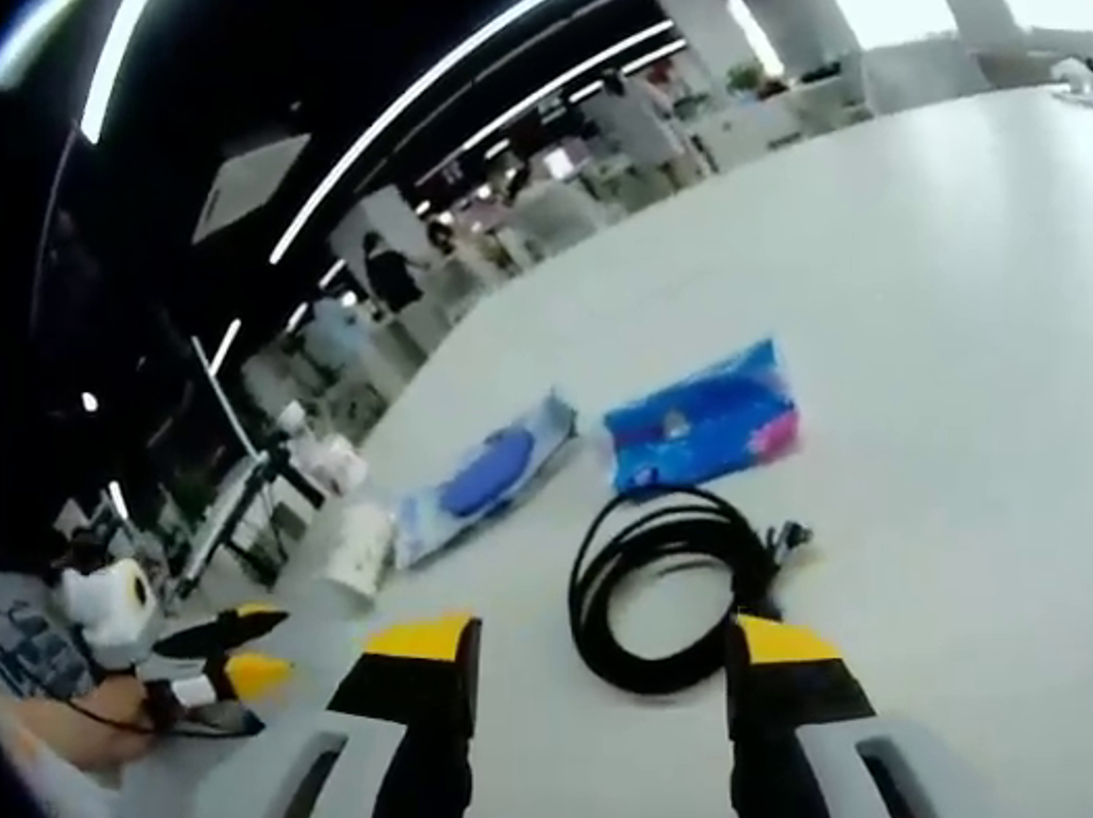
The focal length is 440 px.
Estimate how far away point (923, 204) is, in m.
0.339
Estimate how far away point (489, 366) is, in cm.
68.8
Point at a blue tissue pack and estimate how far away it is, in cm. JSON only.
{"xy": [703, 430], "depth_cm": 28.2}
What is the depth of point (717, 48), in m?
3.842
